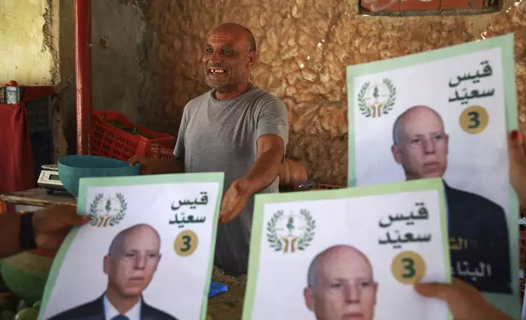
Prompt: the red plastic crate located at (121, 138) or the gray t-shirt located at (229, 154) nearer to camera
Response: The gray t-shirt

Prompt: How far does the camera sit from the bald man located at (230, 138)?
Response: 3.04 m

Prompt: As seen in the photo, which lies farther from the camera: pixel (390, 123) or pixel (363, 45)?
Response: Pixel (363, 45)

Prompt: If I drew a straight line from the bald man located at (230, 138) to the gray t-shirt located at (229, 154), how long would it be?
Response: 0.06 m

Prompt: Identify the one closer to the camera: pixel (74, 230) or pixel (451, 26).
Response: Pixel (74, 230)

Prompt: What distance separates the red plastic crate located at (121, 138) from pixel (74, 230)?
Response: 1.84 m

Prompt: What is the Euclidean distance between pixel (390, 123) and pixel (363, 45)?
Response: 2.15 m

